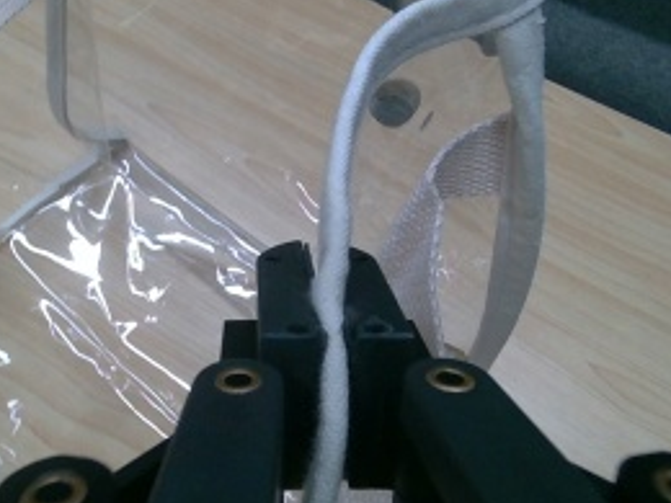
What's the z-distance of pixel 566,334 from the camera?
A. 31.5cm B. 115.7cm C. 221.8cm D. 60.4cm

A

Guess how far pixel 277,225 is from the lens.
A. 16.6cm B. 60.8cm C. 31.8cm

C

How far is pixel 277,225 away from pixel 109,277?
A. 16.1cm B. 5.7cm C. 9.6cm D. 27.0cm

C

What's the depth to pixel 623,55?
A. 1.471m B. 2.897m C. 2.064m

A

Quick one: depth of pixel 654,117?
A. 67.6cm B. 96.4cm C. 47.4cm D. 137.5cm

D

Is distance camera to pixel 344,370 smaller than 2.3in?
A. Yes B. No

B

